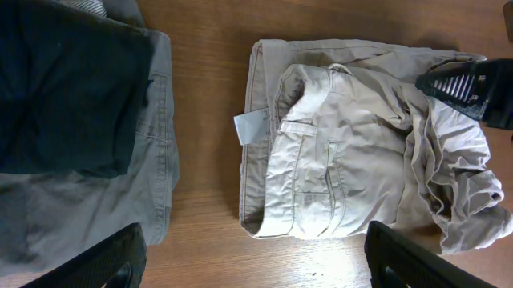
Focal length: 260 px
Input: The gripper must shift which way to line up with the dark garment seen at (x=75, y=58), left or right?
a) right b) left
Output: b
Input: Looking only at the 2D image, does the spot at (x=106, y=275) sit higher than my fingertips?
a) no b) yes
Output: a
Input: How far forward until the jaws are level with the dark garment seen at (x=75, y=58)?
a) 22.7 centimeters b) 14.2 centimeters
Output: b
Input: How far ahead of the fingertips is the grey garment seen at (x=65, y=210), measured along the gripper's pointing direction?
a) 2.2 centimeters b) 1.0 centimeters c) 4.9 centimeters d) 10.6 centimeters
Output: d
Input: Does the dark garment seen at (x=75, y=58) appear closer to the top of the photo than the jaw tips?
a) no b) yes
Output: b
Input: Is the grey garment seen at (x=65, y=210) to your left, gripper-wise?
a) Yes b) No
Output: a
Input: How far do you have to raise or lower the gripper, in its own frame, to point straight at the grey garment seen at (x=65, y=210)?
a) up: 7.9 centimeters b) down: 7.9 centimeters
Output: b
